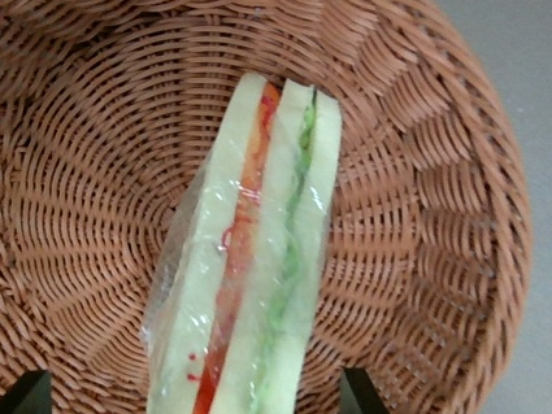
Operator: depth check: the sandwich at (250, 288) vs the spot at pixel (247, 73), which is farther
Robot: The spot at pixel (247, 73), it's more distant.
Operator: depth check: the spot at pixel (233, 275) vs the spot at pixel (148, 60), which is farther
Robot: The spot at pixel (148, 60), it's more distant.
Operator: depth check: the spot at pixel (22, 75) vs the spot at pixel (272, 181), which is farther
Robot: The spot at pixel (22, 75), it's more distant.
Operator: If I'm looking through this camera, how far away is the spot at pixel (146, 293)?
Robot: Estimated at 0.265m.
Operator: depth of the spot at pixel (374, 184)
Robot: Looks like 0.240m.
